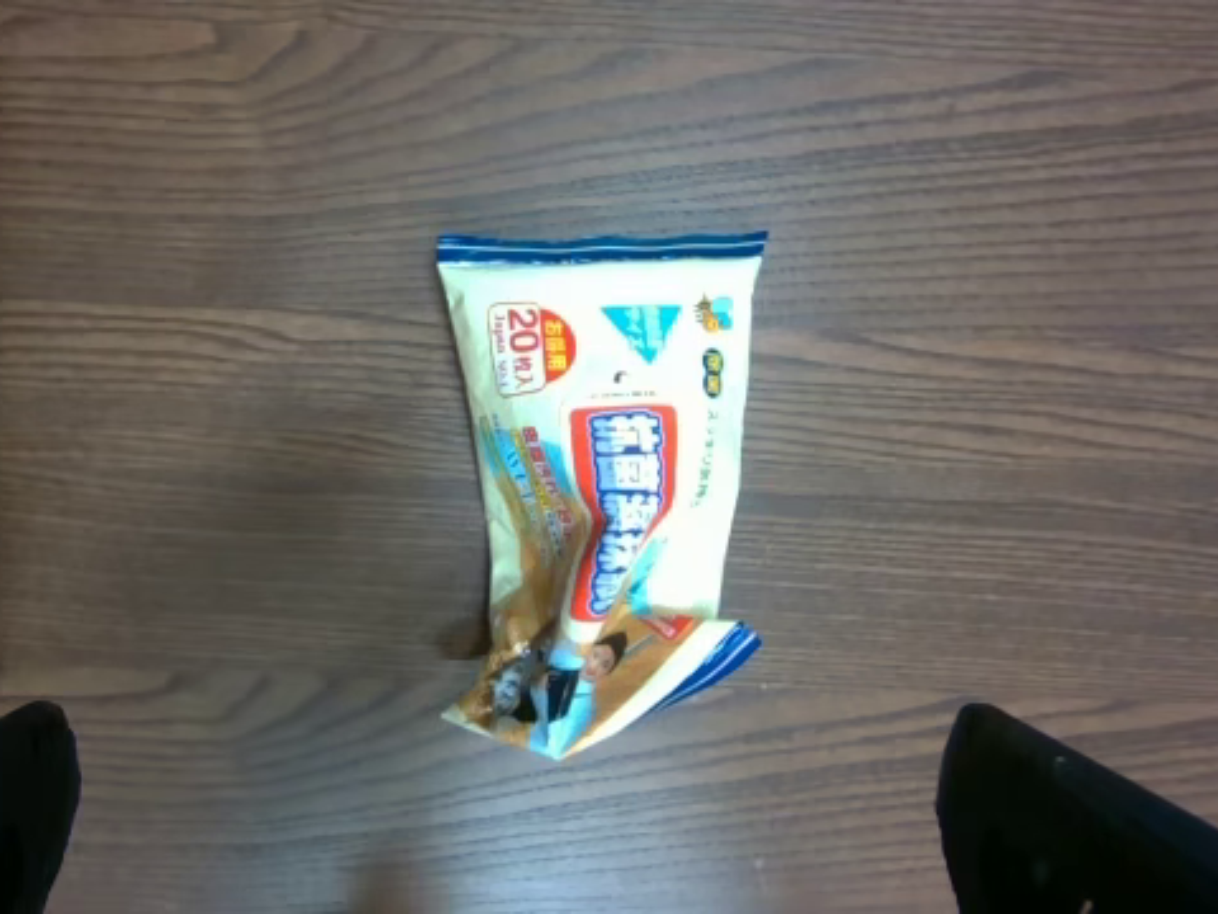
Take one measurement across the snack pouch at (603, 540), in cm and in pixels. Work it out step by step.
Physical size ≈ 20.0 cm
Endpoints: (601, 241), (605, 738)
Apparent size = √((605 - 601)² + (738 - 241)²) = 497 px
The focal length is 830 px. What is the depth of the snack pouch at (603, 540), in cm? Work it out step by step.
Distance = focal length · physical size / apparent size = 830 · 20.0 / 497 = 33.4 cm
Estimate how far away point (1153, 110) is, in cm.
36.4
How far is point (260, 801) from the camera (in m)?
0.370
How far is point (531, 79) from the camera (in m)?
0.357
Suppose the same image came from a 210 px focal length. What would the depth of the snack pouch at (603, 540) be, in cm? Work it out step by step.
Distance = focal length · physical size / apparent size = 210 · 20.0 / 497 = 8.5 cm
